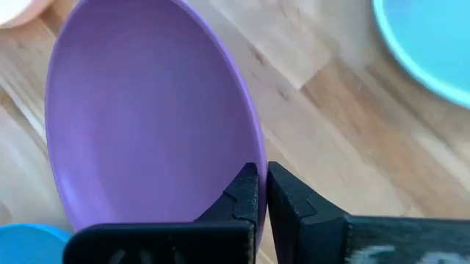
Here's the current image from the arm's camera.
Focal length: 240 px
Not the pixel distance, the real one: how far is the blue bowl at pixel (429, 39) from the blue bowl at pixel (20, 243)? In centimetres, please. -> 40.8 cm
